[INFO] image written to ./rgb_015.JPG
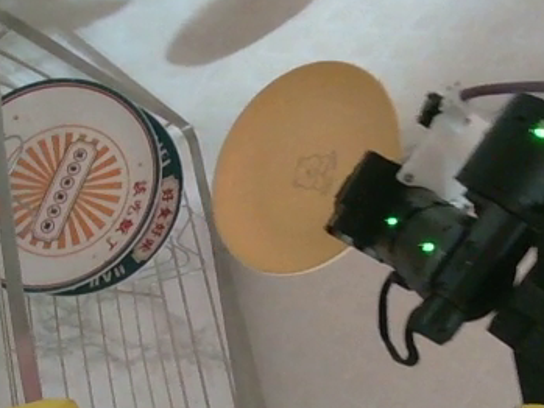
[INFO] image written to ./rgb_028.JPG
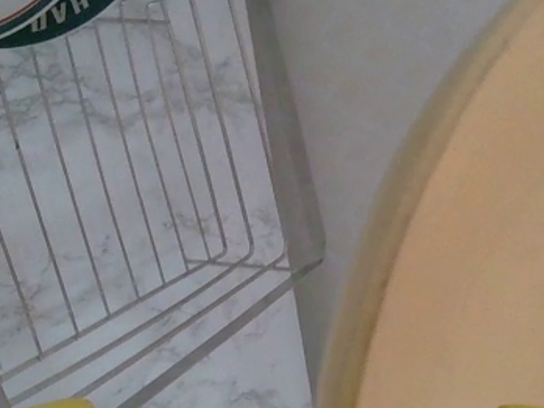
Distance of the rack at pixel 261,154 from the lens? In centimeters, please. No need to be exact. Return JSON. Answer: {"result_cm": 66}
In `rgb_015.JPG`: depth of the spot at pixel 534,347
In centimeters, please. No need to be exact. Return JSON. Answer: {"result_cm": 30}
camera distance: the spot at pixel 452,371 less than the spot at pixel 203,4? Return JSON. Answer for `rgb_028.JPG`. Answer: {"result": true}
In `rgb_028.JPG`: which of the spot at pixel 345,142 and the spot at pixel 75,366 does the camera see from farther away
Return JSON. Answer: {"result": "spot at pixel 345,142"}
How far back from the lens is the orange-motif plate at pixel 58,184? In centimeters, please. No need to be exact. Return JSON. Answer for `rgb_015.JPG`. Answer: {"result_cm": 49}
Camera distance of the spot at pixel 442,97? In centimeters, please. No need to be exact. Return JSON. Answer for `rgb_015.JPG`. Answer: {"result_cm": 42}
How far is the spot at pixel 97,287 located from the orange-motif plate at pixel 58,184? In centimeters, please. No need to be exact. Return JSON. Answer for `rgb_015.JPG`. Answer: {"result_cm": 9}
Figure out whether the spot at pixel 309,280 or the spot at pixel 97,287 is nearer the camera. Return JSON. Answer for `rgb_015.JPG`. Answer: {"result": "spot at pixel 97,287"}
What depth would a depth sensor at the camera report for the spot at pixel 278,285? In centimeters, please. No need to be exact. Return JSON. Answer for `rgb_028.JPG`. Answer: {"result_cm": 65}
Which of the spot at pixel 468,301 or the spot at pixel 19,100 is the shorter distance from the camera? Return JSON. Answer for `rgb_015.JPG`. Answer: {"result": "spot at pixel 468,301"}
